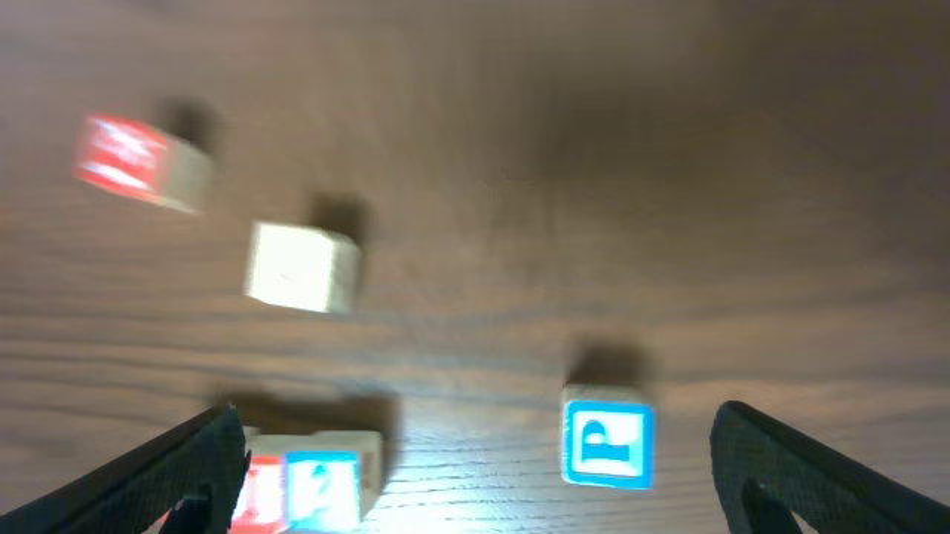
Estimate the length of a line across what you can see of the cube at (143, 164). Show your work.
Physical size ~ 3.3 cm
Endpoints: (134, 197), (154, 129)
Size in the image = sqrt((154 - 134)**2 + (197 - 129)**2) = 71 px
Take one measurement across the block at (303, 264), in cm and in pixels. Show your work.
Physical size ~ 3.4 cm
Endpoints: (297, 307), (309, 228)
Size in the image = sqrt((309 - 297)**2 + (307 - 228)**2) = 80 px
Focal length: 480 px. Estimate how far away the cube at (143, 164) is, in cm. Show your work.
Depth = focal length * physical size / size in the image = 480 * 3.3 / 71 = 22.3 cm
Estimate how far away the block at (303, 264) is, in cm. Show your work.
Depth = focal length * physical size / size in the image = 480 * 3.4 / 80 = 20.4 cm
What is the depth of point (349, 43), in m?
0.241
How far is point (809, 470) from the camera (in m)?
0.069
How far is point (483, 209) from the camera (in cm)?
22.3
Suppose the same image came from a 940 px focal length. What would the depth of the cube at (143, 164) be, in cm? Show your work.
Depth = focal length * physical size / size in the image = 940 * 3.3 / 71 = 43.7 cm
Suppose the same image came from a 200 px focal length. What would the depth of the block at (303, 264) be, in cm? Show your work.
Depth = focal length * physical size / size in the image = 200 * 3.4 / 80 = 8.5 cm
